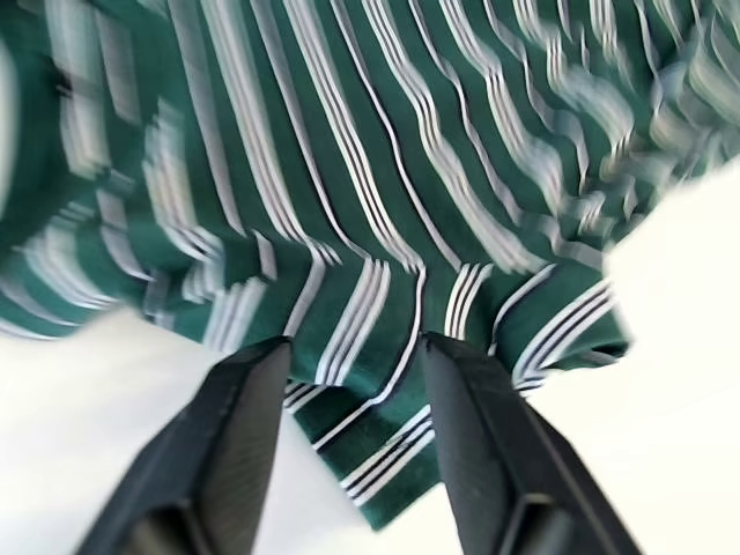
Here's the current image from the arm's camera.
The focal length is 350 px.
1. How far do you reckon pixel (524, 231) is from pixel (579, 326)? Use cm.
4.8
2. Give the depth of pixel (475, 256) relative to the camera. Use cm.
15.6
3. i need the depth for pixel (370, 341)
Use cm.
12.5
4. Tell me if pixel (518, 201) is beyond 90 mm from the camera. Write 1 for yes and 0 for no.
1
